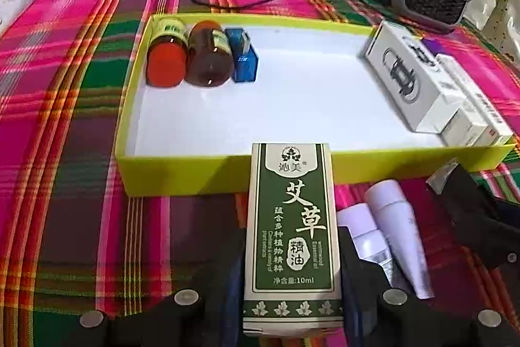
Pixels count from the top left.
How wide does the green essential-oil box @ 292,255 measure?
3 cm.
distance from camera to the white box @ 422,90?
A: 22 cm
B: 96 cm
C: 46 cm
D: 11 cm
A: 22 cm
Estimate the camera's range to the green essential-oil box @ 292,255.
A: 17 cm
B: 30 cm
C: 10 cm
C: 10 cm
